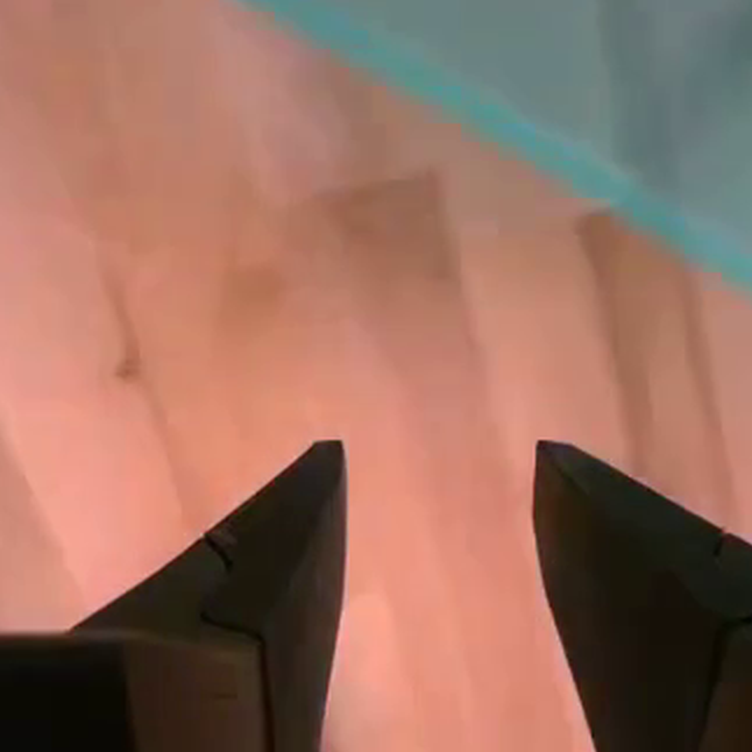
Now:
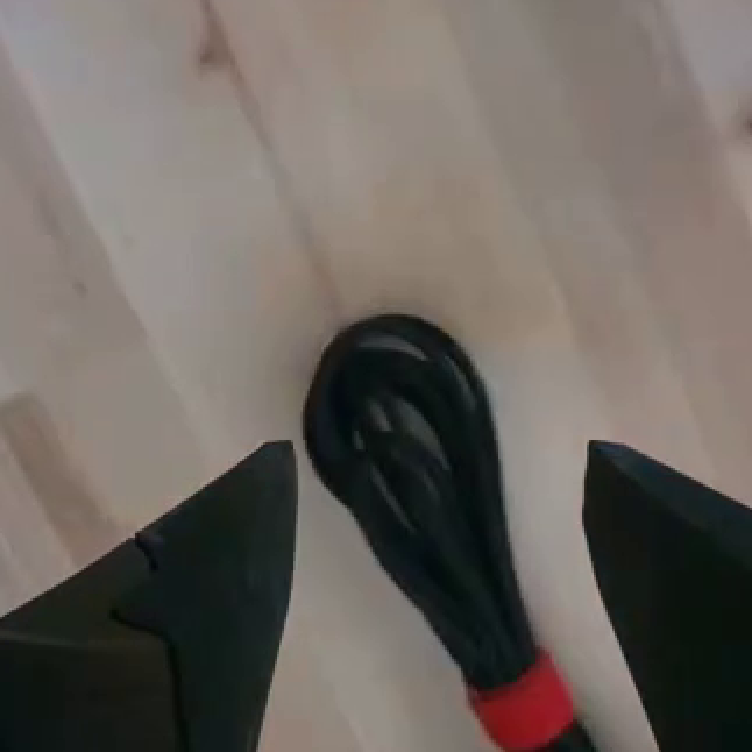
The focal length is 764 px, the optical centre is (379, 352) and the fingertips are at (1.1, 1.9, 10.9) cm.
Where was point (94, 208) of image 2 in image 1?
[24, 460]
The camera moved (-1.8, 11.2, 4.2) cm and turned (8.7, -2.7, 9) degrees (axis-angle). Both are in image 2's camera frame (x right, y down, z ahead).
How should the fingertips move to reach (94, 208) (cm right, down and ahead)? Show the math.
In image 1: (24, 460)
Lens distortion: small
Corrected for the turn = (24, 460) rotated by (-8.7, 2.7, -9) degrees = (85, 631)
Parallax in y = 631 - 208 = 423 px
Pixels from centre = 631 - 352 = 279 px
Depth = (focal length * move down - pixels from centre * move ahead) / parallax = (764 * 11.2 - 279 * 4.2) / 423 = (8556.8 - 1171.8) / 423 = 7385 / 423 = 17.5 cm
Right of the camera = (x - centre x) * depth / focal length = (94 - 379) * 17.5 / 764 = -6.5 cm
Down from the camera = (y - centre y) * depth / focal length = (208 - 352) * 17.5 / 764 = -3.3 cm
From the fingertips = (right, down, depth) - fingertips = (-6.5, -3.3, 17.5) - (1.1, 1.9, 10.9) = (-7.6, -5.2, 6.6) cm
Would the fingertips close on that exact spot? no
